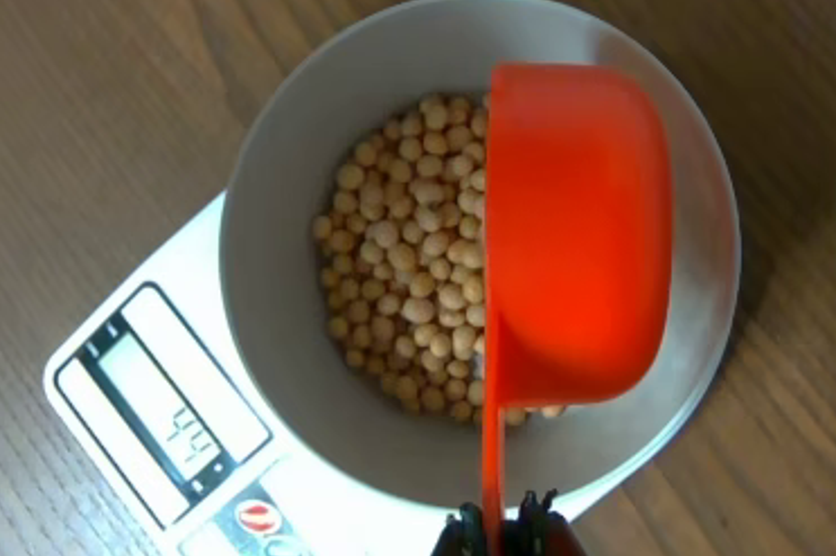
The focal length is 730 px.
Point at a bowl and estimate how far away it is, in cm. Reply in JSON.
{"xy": [424, 48], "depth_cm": 18.0}
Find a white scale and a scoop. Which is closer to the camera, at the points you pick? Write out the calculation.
White scale: pixel (298, 552), depth ≈ 23.7 cm
Scoop: pixel (577, 167), depth ≈ 10.5 cm
Depths: 10.5 < 23.7
Answer: scoop
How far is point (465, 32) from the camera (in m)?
0.176
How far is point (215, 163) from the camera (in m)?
0.262
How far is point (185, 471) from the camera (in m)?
0.244
